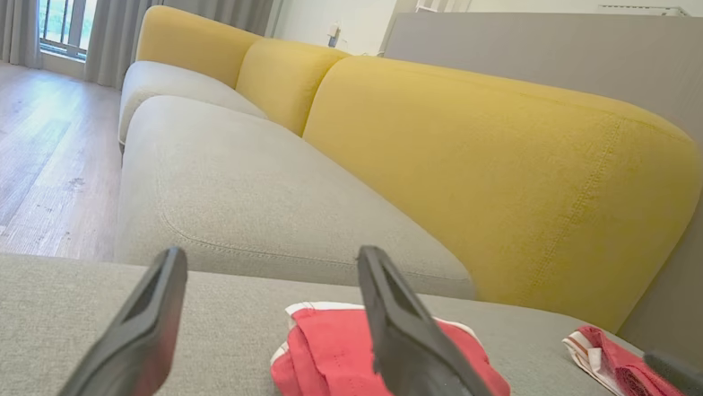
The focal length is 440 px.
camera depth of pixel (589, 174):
29.5in
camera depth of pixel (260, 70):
89.1in
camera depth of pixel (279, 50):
82.1in
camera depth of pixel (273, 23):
131.2in
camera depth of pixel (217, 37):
99.8in
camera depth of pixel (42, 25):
115.3in
